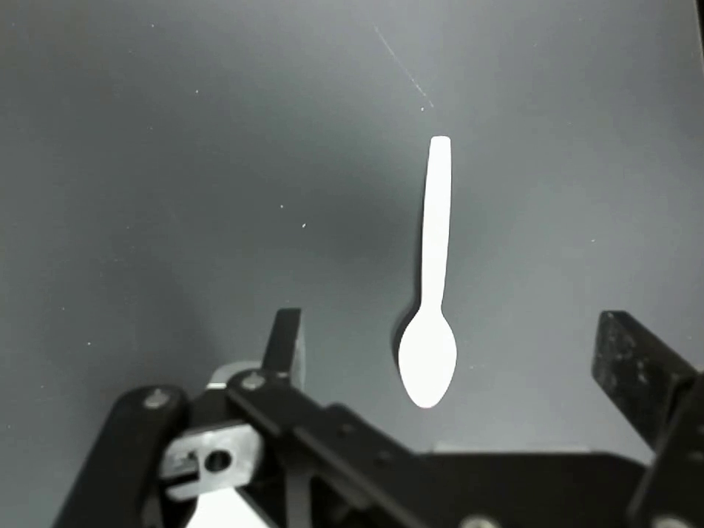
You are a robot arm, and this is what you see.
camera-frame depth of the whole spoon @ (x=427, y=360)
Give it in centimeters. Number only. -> 30
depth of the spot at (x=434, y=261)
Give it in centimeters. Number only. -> 29
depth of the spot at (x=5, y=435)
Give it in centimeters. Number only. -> 31
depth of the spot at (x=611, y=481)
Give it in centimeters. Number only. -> 9
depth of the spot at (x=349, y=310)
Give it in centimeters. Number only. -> 30
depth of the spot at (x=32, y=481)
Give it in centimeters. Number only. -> 32
